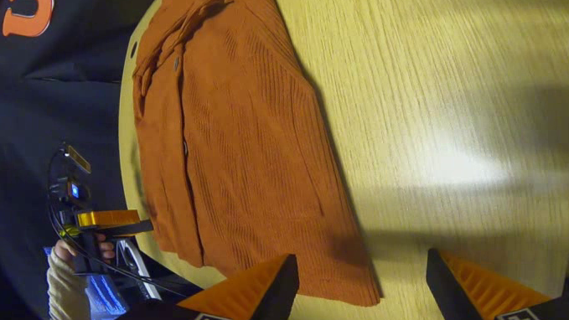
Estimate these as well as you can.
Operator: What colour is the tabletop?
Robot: The tabletop is a light yellowish tan.
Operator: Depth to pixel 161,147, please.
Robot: ~0.372 metres.
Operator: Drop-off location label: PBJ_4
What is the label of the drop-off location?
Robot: PBJ_4
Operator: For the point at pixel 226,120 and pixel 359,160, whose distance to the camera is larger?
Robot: The point at pixel 226,120.
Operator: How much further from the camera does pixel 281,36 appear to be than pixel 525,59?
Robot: ~0.109 metres.
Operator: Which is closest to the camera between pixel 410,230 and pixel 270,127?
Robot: Pixel 410,230.
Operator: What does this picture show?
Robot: A rust-orange ribbed garment with buttons lies on a light wooden table, with gripper fingers at the bottom edge and a hand holding another device at the left.
